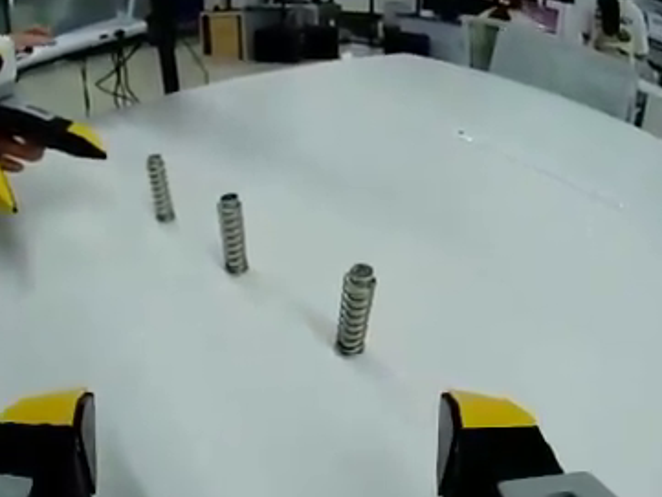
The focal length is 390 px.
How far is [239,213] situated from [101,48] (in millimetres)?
457

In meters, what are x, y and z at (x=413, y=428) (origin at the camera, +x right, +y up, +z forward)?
(0.044, -0.089, 0.178)

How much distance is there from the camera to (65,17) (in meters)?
3.716

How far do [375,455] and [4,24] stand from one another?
20.926ft

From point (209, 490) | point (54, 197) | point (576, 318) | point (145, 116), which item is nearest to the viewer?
point (209, 490)

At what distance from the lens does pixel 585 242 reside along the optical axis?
0.322 m

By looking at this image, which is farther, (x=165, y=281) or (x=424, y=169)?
(x=424, y=169)

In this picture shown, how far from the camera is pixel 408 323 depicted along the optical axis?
9.27 inches

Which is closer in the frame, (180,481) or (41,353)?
(180,481)

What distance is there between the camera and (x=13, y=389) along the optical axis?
0.526ft

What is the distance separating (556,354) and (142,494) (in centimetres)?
24.5

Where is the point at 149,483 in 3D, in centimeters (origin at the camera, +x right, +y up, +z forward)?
(-7.6, -10.9, 14.0)

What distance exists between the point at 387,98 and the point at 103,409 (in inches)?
25.96

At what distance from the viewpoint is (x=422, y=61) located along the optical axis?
3.549ft

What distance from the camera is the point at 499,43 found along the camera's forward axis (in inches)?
41.43

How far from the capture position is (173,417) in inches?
6.71

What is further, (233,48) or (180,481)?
(233,48)

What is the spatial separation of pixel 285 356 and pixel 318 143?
32.1 cm

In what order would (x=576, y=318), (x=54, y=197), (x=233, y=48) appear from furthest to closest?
(x=233, y=48)
(x=54, y=197)
(x=576, y=318)

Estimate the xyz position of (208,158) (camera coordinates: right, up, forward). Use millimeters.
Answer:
(-139, 104, 423)

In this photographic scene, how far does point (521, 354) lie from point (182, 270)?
0.236m

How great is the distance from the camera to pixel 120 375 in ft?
0.609

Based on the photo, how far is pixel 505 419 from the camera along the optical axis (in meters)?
0.075
